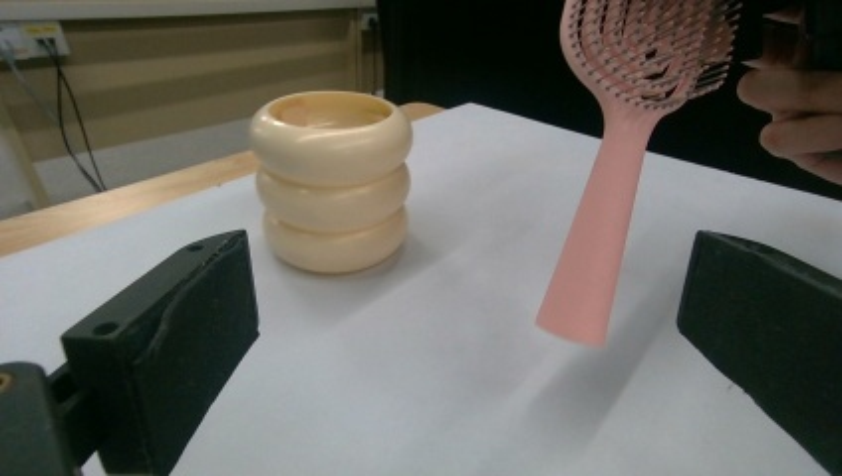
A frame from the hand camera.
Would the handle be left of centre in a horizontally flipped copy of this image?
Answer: Yes.
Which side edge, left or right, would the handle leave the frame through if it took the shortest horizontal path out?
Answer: Right.
